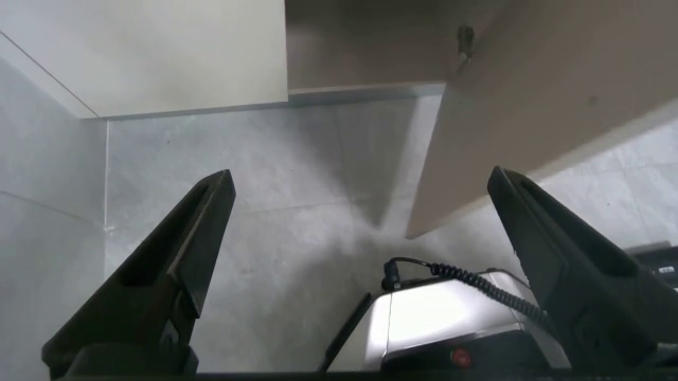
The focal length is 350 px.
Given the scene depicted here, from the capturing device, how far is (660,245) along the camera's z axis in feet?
2.986

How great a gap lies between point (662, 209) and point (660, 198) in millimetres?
32

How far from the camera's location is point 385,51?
83.7 centimetres

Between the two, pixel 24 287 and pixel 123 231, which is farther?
pixel 123 231

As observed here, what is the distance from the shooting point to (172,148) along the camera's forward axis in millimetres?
838

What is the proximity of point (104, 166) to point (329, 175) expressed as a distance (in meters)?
0.530

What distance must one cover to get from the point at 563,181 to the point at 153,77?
1025mm

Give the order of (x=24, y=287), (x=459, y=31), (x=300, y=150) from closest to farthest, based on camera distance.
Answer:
(x=24, y=287), (x=459, y=31), (x=300, y=150)

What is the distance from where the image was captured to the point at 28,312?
53.0 centimetres

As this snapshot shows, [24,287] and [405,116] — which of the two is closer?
[24,287]

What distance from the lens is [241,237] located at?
31.59 inches

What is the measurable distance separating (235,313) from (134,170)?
416 millimetres

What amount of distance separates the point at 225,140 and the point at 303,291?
0.420 metres

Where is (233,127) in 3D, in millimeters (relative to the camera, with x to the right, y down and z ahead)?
(-266, -172, 873)

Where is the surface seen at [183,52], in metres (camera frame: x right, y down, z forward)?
(-0.261, -0.242, 0.576)

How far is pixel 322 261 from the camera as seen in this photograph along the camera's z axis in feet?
2.650

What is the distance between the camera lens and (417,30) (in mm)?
861

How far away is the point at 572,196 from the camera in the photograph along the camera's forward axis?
0.934 metres

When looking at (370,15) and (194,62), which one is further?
(370,15)

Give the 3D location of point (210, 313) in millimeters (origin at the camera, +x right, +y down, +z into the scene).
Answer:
(-280, 259, 747)

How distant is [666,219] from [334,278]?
0.943 m

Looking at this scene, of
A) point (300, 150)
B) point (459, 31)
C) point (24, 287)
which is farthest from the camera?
point (300, 150)

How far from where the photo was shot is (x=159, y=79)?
63.5 centimetres
